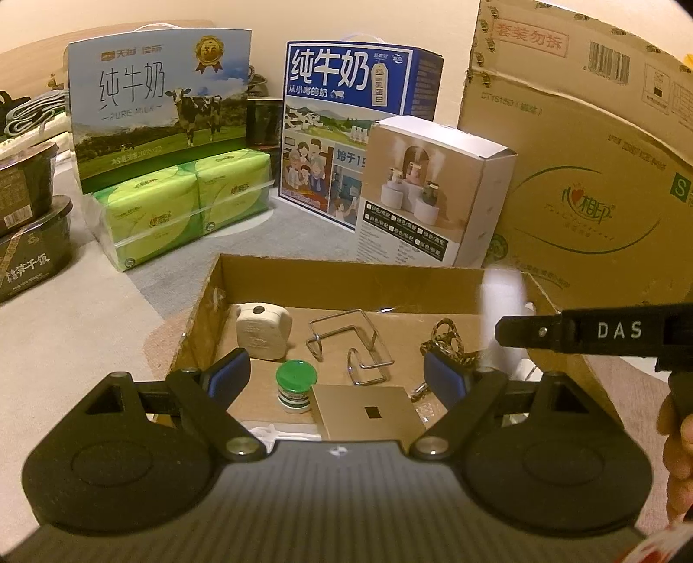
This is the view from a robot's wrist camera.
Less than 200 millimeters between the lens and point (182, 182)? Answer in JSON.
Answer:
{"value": false}
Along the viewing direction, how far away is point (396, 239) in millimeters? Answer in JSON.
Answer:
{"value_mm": 349}
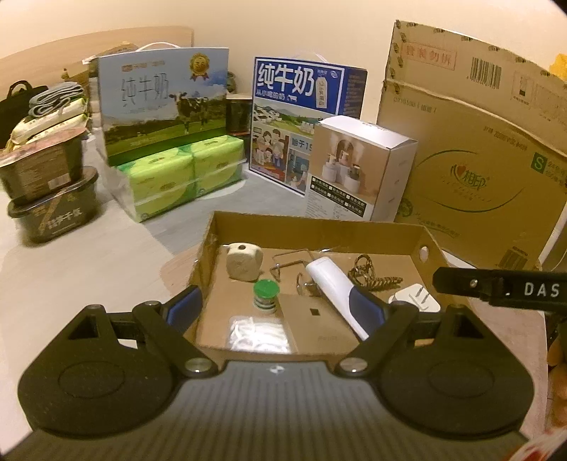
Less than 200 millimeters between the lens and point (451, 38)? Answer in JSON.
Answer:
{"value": false}
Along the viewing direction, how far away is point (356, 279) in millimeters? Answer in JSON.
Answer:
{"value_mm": 351}
